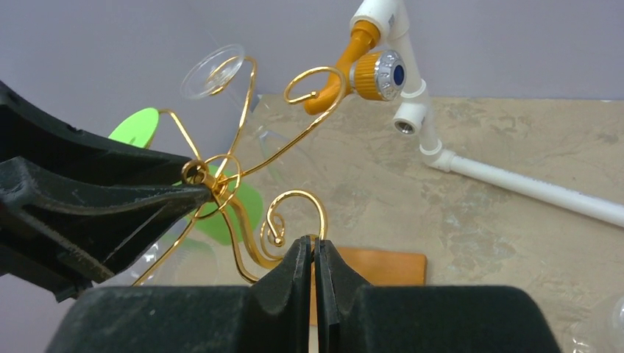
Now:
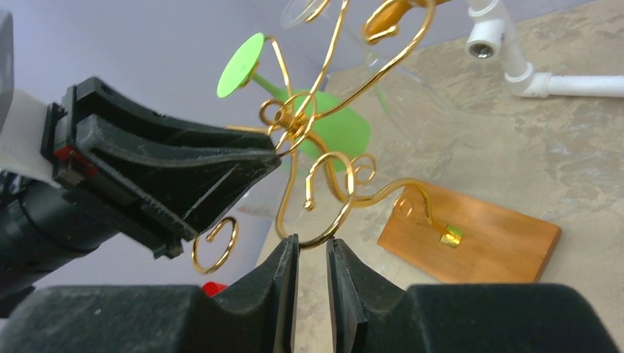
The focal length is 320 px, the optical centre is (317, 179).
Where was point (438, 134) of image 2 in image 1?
[356, 184]
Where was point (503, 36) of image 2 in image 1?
[424, 119]
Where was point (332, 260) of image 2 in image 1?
on the gripper
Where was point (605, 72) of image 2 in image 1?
[492, 161]
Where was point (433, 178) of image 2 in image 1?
[345, 225]
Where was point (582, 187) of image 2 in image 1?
[464, 257]
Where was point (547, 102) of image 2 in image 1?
[448, 176]
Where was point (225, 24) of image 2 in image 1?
[156, 23]
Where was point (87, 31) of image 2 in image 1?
out of view
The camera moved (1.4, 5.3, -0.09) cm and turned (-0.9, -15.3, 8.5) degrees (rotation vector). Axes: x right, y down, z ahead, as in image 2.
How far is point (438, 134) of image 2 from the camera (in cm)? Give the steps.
Same point in image 1: (356, 184)
Lens distortion: small
Corrected for the turn = (356, 184) rotated by (0.9, 15.3, -8.5) degrees = (448, 166)
Parallax in y = 166 - 134 = 32 px
Pixels from centre = 166 - 179 = -13 px
Depth = (focal length × move down - pixels from centre × move ahead) / parallax = (320 × 5.3 - (-13) × (-0.09)) / 32 = (1696 - 1.17) / 32 = 1694.83 / 32 = 53.0 cm
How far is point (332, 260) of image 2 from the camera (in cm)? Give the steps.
Same point in image 1: it moves with the camera, so can't triangulate
Depth by eye ≈ 12.8 cm
